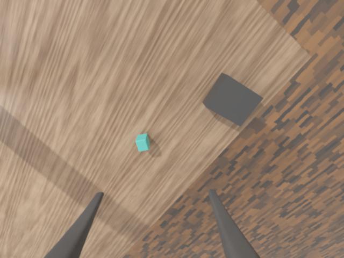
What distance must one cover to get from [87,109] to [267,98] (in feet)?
1.18

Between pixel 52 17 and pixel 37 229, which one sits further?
pixel 37 229

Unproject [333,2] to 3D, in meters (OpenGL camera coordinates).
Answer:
(0.826, 0.642, -0.812)

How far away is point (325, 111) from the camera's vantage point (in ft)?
3.52

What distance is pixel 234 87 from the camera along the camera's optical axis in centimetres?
27.4

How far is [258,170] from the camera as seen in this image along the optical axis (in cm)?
127.7

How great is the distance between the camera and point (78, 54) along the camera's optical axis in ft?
0.90

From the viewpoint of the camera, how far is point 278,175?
1.31 meters

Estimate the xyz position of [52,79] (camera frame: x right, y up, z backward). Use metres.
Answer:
(-0.217, 0.089, -0.289)

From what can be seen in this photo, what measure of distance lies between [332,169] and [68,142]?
183.3cm

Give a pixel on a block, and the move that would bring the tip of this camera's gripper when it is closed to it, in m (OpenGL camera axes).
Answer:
(142, 142), offset (-0.046, 0.023, -0.192)

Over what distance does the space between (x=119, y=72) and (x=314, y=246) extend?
8.726ft

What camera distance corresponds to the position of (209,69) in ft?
0.95

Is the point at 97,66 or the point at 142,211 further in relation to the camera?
the point at 142,211

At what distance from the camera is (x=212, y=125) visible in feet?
1.12

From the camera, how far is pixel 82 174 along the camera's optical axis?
0.39 meters

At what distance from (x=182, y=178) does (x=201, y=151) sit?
9.1 cm

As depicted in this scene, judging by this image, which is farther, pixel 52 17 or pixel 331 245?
pixel 331 245
